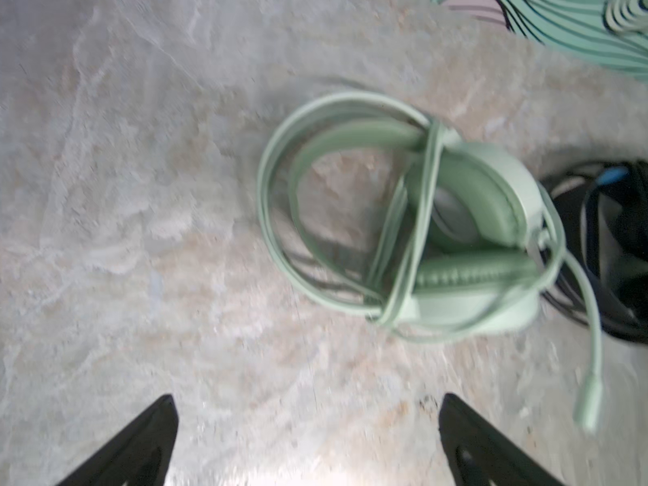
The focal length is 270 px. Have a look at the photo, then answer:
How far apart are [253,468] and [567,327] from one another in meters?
0.35

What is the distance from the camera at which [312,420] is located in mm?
229

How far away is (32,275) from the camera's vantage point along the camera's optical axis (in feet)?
0.63

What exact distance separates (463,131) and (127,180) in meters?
0.34

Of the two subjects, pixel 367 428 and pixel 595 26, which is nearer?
pixel 367 428

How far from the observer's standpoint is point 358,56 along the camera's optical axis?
0.30m

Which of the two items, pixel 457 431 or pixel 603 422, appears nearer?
pixel 457 431

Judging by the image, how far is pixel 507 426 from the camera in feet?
0.91

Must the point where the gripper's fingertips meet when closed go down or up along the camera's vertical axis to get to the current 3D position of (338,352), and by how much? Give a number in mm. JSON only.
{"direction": "down", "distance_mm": 39}

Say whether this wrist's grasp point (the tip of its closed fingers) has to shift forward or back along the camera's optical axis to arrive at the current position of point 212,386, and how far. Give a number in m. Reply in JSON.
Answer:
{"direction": "forward", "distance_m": 0.120}

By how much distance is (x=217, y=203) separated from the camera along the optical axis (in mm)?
236

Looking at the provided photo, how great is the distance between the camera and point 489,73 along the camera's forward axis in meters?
0.35

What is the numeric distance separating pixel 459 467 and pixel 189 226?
0.740 feet

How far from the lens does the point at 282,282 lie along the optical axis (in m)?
0.24

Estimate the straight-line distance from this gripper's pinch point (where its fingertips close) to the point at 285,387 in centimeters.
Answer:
15.1

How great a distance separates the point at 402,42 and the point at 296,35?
0.12m

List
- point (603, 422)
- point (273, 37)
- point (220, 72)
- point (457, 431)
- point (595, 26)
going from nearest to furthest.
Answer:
point (457, 431)
point (220, 72)
point (273, 37)
point (603, 422)
point (595, 26)

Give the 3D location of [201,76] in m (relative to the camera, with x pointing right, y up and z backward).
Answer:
(-0.115, 0.144, -0.250)

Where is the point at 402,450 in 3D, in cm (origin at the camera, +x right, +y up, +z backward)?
(7.0, -17.5, -24.6)

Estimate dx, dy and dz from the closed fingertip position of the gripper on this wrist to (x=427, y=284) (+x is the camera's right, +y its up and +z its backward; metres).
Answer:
(0.080, 0.025, -0.106)

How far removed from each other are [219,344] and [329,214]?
145 mm

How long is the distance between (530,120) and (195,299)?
1.383 ft

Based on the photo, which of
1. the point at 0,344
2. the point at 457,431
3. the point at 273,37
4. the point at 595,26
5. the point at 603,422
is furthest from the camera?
the point at 595,26

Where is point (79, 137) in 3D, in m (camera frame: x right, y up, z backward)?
(-0.203, 0.082, -0.215)

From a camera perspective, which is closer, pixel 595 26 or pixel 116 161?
pixel 116 161

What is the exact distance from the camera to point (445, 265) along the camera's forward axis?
0.647 feet

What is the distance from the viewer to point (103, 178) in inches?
8.46
